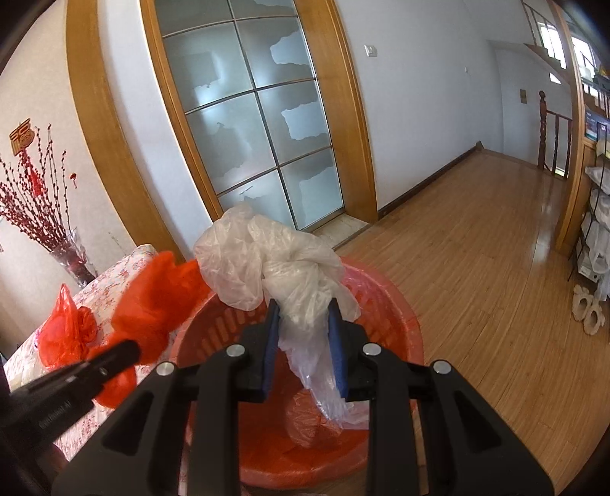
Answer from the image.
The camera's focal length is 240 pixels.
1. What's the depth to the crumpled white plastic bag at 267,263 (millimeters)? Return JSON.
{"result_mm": 124}
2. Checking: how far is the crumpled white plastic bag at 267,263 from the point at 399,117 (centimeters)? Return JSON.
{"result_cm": 178.3}
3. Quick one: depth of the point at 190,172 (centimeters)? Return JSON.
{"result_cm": 85.0}
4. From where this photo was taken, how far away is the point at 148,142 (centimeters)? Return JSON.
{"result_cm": 70.6}
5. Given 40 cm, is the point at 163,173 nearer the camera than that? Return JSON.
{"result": false}
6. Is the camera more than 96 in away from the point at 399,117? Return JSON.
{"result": false}
